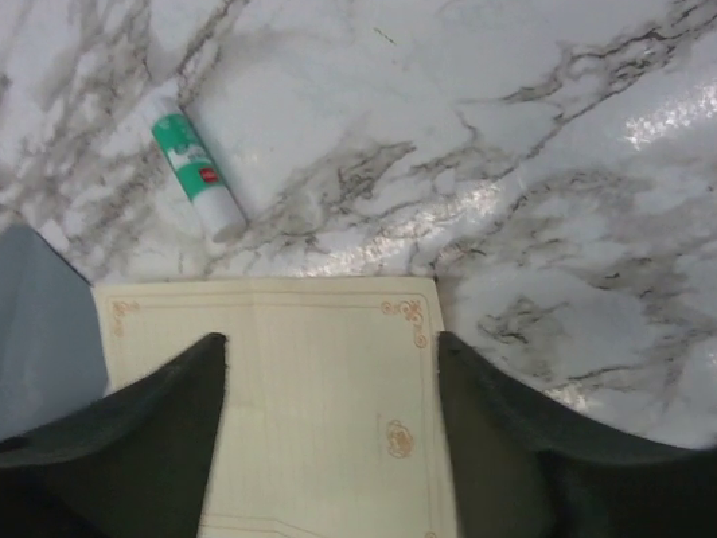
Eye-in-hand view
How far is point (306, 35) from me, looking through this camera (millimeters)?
~243 millimeters

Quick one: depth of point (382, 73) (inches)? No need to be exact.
~9 inches

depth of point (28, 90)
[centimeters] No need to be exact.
~35 centimeters

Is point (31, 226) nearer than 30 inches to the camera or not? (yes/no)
yes

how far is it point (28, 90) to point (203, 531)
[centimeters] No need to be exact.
~31 centimeters

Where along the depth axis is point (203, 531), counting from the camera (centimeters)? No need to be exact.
~31 centimeters

